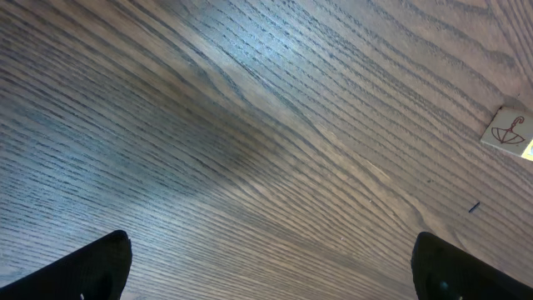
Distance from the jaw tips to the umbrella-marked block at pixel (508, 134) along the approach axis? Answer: 11.4cm ahead.
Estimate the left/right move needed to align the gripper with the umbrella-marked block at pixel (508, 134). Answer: I'd say 18.0cm to the right.
